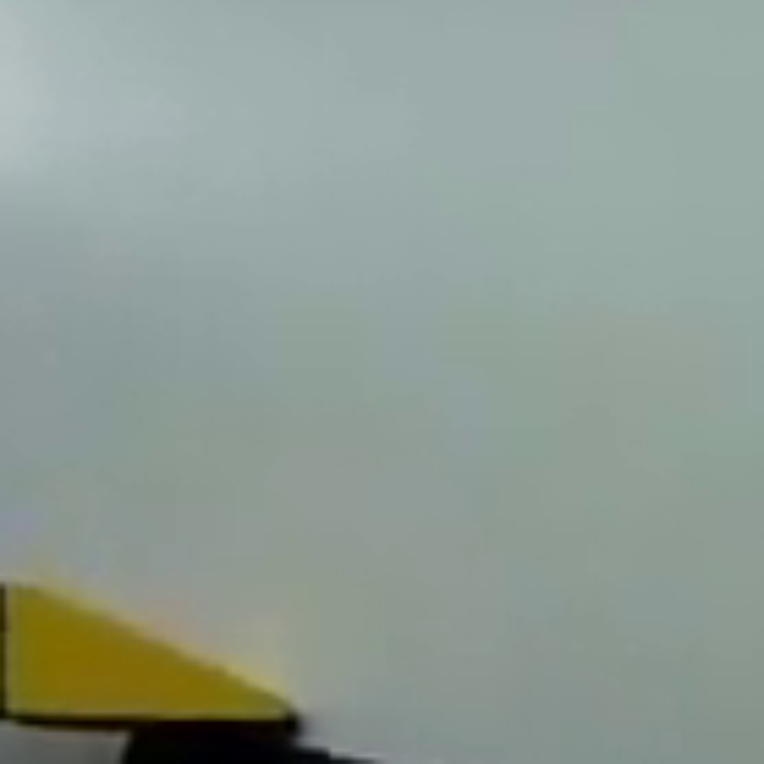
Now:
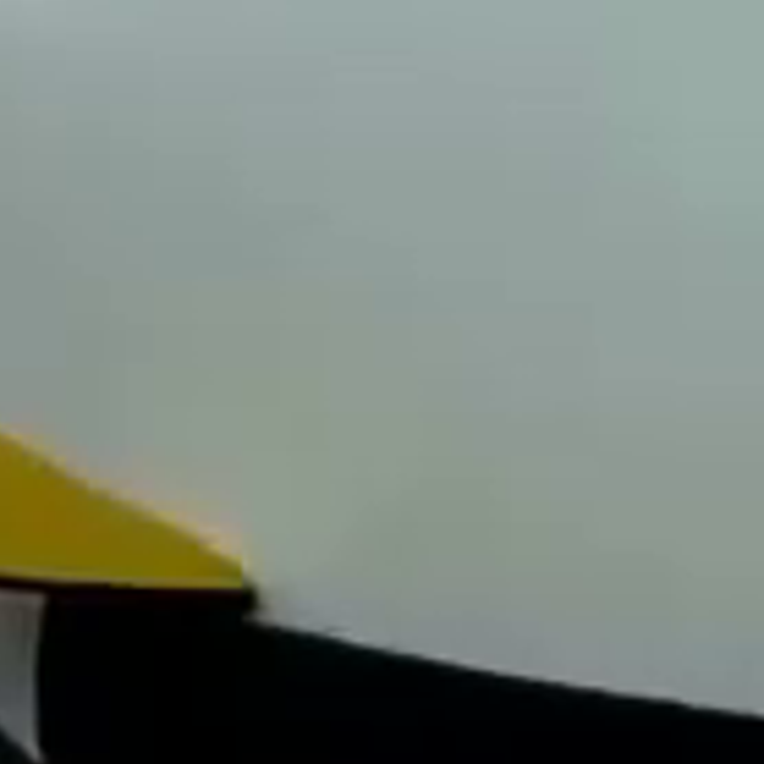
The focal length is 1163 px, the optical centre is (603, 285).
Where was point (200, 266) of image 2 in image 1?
[238, 431]
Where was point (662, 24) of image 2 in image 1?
[634, 157]
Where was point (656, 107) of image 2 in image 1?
[634, 237]
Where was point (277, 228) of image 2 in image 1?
[304, 389]
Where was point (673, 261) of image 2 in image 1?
[658, 382]
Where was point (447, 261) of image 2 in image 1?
[455, 405]
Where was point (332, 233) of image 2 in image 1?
[352, 389]
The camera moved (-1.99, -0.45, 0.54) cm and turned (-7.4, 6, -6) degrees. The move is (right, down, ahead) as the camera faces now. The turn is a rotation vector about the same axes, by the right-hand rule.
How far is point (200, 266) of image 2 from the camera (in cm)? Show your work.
In image 1: (238, 431)
Lens distortion: too large to triangulate
Estimated depth ≈ 19.8 cm
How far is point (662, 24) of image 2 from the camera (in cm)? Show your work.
In image 1: (634, 157)
Lens distortion: small
Corrected for the turn = (634, 157) rotated by (7.4, -6, 6) degrees = (533, -1)
Shift in x = 533 − 662 = -129 px
Pixels from centre = 533 − 603 = -70 px
Depth = (focal length × move right − pixels from centre × move ahead) ÷ shift = (1163 × (-1.99) − (-70) × 0.54) ÷ (-129) = (-2314.37 − (-37.8)) ÷ (-129) = -2276.57 ÷ (-129) = 17.6 cm
